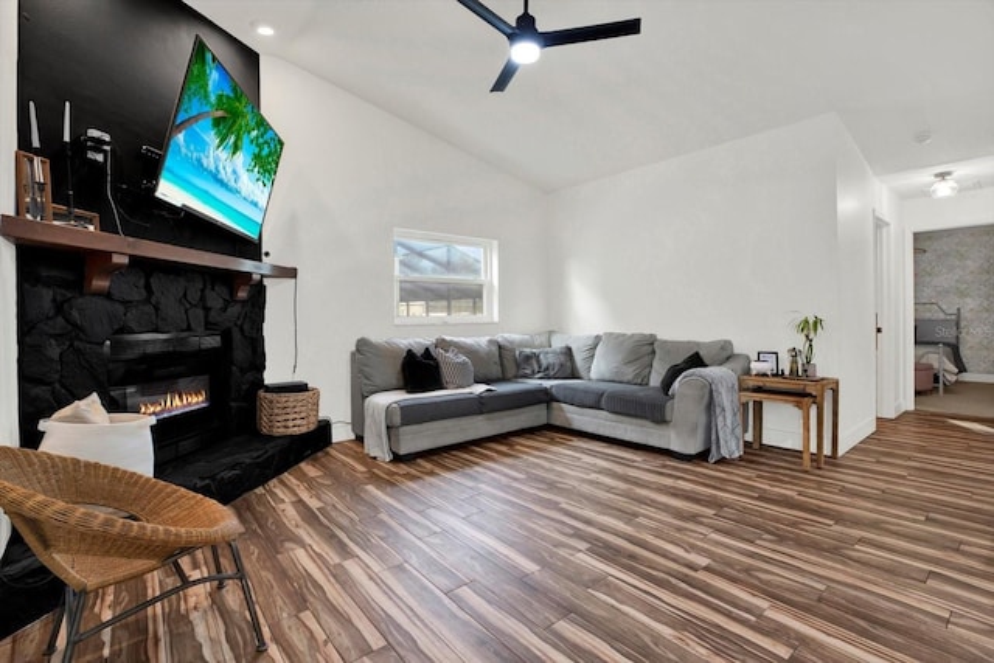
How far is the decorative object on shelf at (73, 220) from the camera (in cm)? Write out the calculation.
Edge pixels: (51, 212), (99, 222)
Actual span ≈ 22.2 cm
Apparent span = √((99 - 51)² + (222 - 212)²) = 49 px
Focal length ≈ 490 px
Depth = focal length × actual span / apparent span = 490 × 22.2 / 49 = 222.0 cm
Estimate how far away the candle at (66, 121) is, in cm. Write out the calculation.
Edge pixels: (66, 100), (66, 142)
Actual span ≈ 19.7 cm
Apparent span = 142 - 100 = 42 px
Depth = focal length × actual span / apparent span = 490 × 19.7 / 42 = 229.8 cm
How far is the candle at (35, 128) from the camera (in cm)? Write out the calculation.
Edge pixels: (30, 100), (36, 150)
Actual span ≈ 21.6 cm
Apparent span = √((36 - 30)² + (150 - 100)²) = 50 px
Depth = focal length × actual span / apparent span = 490 × 21.6 / 50 = 211.7 cm
